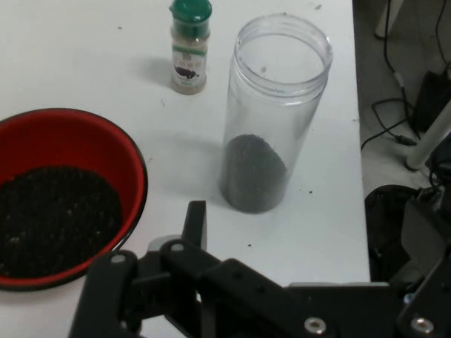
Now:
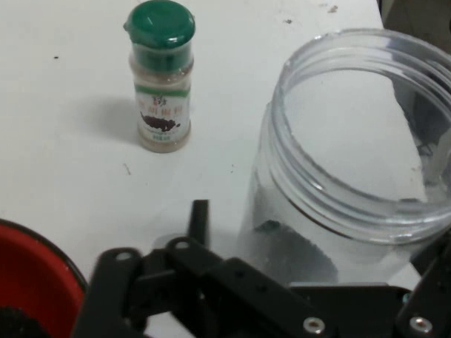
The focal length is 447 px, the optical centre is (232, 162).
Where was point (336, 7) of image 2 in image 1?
[320, 5]
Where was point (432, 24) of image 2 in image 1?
[439, 28]
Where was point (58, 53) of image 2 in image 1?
[121, 25]
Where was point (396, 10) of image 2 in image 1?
[408, 14]
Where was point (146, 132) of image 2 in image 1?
[176, 79]
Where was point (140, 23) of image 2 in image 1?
[178, 6]
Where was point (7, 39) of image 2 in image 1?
[87, 13]
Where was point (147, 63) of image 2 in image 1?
[181, 31]
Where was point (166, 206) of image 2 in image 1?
[185, 127]
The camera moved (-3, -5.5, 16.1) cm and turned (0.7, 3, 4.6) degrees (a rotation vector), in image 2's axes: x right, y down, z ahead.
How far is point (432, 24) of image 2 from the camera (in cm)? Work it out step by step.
Match in image 1: (439, 28)
Lens distortion: small
Corrected for the turn = (439, 28) rotated by (-0.7, -3, -4.6) degrees = (400, 22)
Shift in x = 400 - 432 = -32 px
Pixels from centre = 400 - 232 = 168 px
Depth = (focal length * move right - pixels from centre * move ahead) / shift = (447 * (-3) - 168 * 16.1) / (-32) = (-1341 - 2704.8) / (-32) = -4045.8 / (-32) = 126.4 cm
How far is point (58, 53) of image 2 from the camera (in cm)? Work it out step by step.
Match in image 1: (121, 25)
Lens distortion: small
Corrected for the turn = (121, 25) rotated by (-0.7, -3, -4.6) degrees = (86, 39)
Shift in x = 86 - 58 = 28 px
Pixels from centre = 86 - 232 = -146 px
Depth = (focal length * move right - pixels from centre * move ahead) / shift = (447 * (-3) - (-146) * 16.1) / 28 = (-1341 - (-2350.6)) / 28 = 1009.6 / 28 = 36.1 cm
